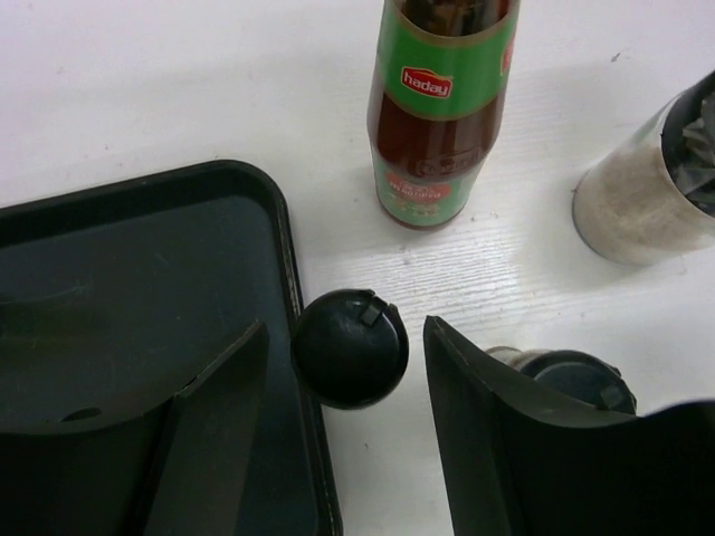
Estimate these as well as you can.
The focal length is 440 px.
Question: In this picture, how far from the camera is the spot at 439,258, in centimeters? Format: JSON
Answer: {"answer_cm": 26}

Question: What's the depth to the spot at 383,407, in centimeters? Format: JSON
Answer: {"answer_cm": 25}

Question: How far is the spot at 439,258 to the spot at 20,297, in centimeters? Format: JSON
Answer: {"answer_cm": 26}

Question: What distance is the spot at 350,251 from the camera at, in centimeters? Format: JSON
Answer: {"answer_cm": 26}

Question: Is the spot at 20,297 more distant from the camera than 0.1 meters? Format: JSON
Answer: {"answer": true}

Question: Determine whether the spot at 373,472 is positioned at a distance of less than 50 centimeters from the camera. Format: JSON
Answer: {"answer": true}

